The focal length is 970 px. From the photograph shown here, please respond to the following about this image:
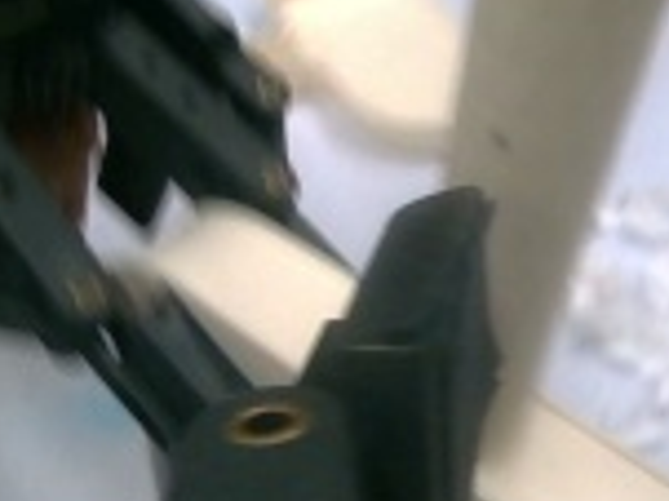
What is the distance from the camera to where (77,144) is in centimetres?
22.0

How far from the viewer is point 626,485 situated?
13.9cm

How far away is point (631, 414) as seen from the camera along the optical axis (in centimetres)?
32.6

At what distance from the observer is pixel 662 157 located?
446 millimetres

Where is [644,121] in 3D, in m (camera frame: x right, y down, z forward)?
(0.157, -0.066, 0.469)

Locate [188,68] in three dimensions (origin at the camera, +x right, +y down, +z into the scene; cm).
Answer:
(-2.9, -3.8, 21.1)

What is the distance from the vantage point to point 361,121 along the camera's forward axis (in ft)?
1.48

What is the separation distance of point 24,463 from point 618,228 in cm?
24.1

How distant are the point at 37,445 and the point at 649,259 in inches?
9.23

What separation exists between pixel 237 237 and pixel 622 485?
0.09 meters

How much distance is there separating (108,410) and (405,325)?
27.9cm

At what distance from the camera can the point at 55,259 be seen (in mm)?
172

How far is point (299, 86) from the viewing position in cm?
48.6

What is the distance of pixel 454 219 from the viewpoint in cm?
9.2

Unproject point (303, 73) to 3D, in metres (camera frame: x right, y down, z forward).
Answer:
(-0.013, -0.086, 0.485)

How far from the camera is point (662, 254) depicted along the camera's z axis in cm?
39.1
